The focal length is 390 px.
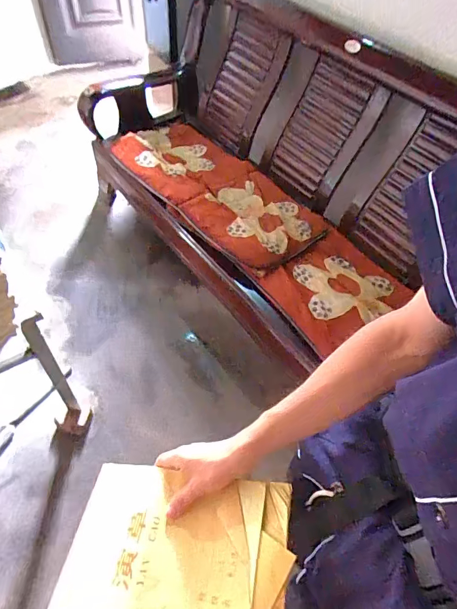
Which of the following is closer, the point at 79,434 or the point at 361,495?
the point at 361,495

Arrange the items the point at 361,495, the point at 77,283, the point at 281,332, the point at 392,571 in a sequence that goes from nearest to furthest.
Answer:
the point at 392,571 → the point at 361,495 → the point at 281,332 → the point at 77,283

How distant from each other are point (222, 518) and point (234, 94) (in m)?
1.511

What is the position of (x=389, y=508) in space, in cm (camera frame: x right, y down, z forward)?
(16.0, 20.2, 39.0)

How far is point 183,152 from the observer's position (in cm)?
156.8

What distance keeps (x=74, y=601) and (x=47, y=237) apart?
5.684ft

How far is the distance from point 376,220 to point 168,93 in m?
1.183

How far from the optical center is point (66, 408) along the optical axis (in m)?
1.272

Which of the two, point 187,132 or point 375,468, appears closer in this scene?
point 375,468

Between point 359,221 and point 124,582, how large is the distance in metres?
1.278

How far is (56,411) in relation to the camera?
1.269 m

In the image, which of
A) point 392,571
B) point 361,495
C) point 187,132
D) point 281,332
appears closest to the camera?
point 392,571

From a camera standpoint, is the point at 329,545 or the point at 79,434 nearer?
the point at 329,545

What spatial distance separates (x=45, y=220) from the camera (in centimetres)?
183.4

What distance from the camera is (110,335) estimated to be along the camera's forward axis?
160.7 cm

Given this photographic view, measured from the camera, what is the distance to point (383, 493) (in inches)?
15.79

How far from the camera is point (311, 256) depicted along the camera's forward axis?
1.348 metres

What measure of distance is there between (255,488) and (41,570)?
3.332ft

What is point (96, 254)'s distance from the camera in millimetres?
1769

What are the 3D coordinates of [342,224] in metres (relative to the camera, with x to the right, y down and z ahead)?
(0.420, -0.294, 1.446)

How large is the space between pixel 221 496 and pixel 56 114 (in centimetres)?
198.1

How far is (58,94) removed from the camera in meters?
2.121

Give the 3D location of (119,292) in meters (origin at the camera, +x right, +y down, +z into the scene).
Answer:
(-0.477, -0.054, 1.716)
